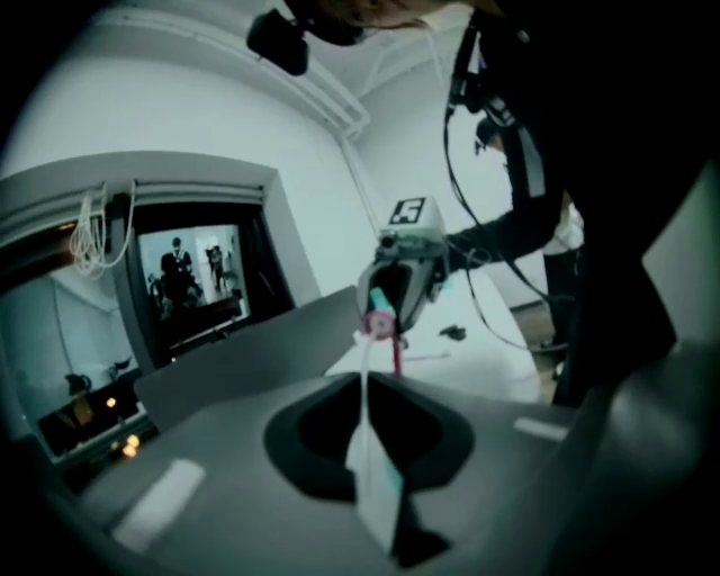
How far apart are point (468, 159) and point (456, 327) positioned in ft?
5.714

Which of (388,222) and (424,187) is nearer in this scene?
(388,222)

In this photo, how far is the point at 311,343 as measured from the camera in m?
0.526

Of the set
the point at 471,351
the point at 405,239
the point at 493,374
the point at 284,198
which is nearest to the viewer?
the point at 405,239

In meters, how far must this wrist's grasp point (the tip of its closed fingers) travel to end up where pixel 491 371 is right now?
0.352

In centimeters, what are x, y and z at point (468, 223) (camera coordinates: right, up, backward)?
(106.9, 65.2, -146.6)

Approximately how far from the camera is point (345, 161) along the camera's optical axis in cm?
167.4

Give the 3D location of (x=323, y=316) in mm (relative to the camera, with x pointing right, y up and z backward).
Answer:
(-137, -102, -593)

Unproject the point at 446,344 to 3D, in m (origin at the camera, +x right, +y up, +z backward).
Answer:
(0.258, -0.173, -0.472)

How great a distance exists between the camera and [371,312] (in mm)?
177

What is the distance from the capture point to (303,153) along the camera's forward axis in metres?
1.038

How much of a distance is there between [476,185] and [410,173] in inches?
27.82

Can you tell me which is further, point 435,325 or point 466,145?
point 466,145

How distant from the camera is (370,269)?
9.60 inches

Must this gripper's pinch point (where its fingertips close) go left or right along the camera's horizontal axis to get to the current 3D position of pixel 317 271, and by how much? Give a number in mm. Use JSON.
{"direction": "left", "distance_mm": 238}

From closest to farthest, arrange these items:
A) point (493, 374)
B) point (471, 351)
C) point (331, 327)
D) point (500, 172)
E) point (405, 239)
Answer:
point (405, 239) < point (493, 374) < point (471, 351) < point (331, 327) < point (500, 172)

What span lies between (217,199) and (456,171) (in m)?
1.953

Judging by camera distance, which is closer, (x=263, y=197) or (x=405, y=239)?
(x=405, y=239)

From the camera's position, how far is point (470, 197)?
136.1 cm

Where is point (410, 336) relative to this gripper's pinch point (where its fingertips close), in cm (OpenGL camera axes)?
(17.7, -13.3, -50.8)

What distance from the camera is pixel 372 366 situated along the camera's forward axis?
510 millimetres

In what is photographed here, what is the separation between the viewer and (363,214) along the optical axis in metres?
1.622

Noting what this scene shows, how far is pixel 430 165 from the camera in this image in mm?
1483

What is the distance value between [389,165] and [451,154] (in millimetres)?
691

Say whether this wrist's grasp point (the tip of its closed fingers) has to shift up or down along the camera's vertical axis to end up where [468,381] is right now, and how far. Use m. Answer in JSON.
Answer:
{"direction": "down", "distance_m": 0.148}

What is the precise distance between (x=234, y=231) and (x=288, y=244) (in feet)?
1.780

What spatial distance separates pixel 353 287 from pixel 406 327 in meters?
0.611
